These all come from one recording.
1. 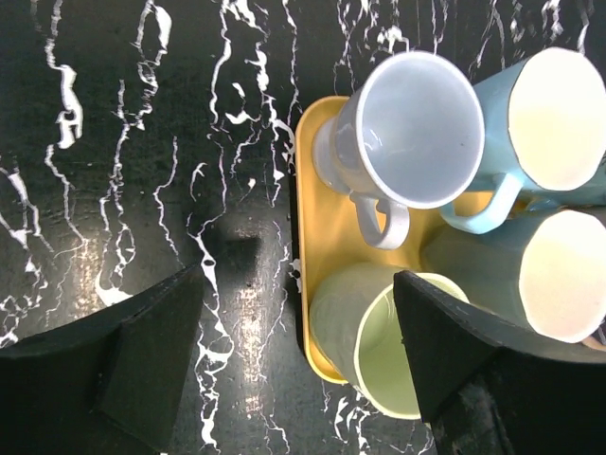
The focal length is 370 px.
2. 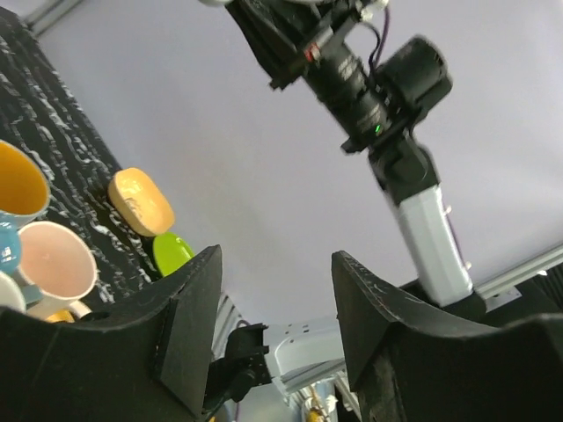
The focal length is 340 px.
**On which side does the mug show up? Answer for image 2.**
left

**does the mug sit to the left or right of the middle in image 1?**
right

